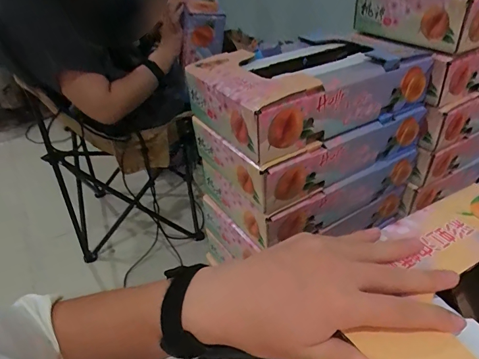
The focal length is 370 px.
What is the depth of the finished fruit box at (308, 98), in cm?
70.7
